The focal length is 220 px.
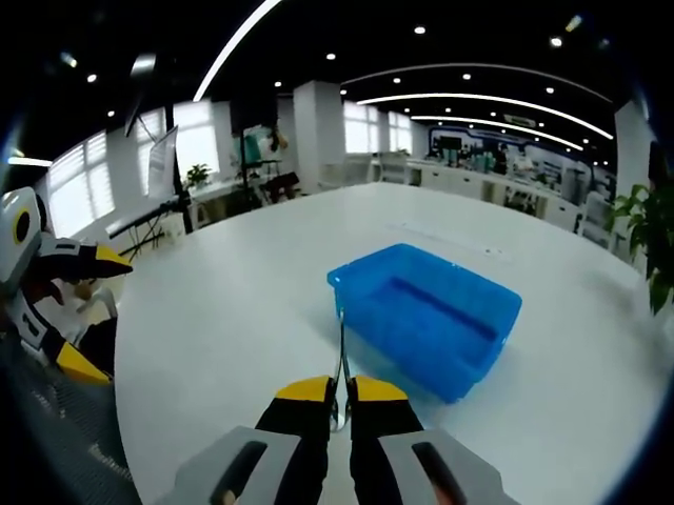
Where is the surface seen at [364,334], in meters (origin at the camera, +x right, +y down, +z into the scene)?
(0.024, 0.059, 0.203)

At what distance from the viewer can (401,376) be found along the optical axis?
17.0 cm

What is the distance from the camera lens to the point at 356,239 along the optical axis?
0.43 metres

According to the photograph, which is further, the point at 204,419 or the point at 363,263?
the point at 363,263

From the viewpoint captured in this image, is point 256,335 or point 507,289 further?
point 256,335

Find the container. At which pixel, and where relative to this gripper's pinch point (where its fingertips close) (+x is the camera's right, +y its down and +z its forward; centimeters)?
(427, 317), offset (9.1, -1.1, 10.1)

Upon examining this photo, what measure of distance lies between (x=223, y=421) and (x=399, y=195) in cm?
84.0

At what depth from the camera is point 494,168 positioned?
3565mm

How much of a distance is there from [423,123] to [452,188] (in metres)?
4.27

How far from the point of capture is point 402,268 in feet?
0.91

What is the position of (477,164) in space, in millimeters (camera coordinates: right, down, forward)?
(3056, -2357, 3833)

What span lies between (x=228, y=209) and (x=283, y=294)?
2598mm

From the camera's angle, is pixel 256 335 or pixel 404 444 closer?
pixel 404 444

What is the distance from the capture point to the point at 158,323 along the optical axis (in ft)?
0.75

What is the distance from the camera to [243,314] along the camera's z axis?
0.817 feet

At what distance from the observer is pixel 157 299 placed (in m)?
0.28

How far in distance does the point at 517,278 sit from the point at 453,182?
2.35 meters

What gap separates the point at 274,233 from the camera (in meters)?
0.49
